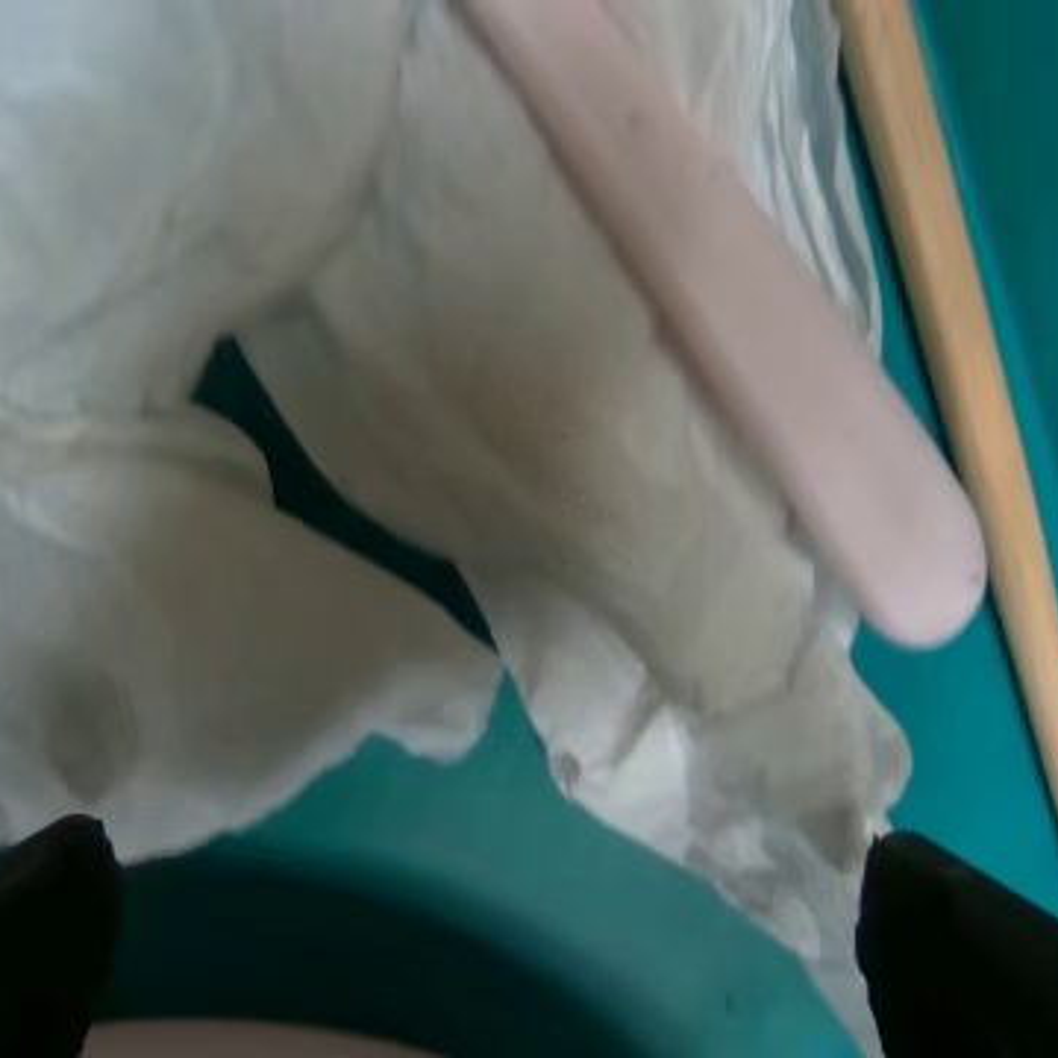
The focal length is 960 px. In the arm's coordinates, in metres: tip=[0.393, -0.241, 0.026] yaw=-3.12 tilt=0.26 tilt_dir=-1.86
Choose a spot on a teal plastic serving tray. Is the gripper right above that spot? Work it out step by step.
Teal plastic serving tray: pixel (436, 868)
Where the gripper would land: (470, 754)
Error right in the picture ≈ -0.004 m
Error up in the picture ≈ -0.018 m
Picture right, in the arm's axes = (cos(yaw), sin(yaw)) = (cos(-3.12), sin(-3.12)) = (-1.000, -0.022)
Picture up, in the arm's axes = (-sin(yaw), cos(yaw)) = (0.022, -1.000)
Move = error right * picture right + error up * picture up = -0.004 * (-1.000, -0.022) + (-0.018) * (0.022, -1.000) = (0.004, 0.018) m
Target = tip + move = (0.393, -0.241) + (0.004, 0.018) = (0.397, -0.223) m
Distance to move = sqrt(0.004^2 + 0.018^2) = 0.018 m
Lined up (within 0.02 m)? 0.018 < 0.02, so yes
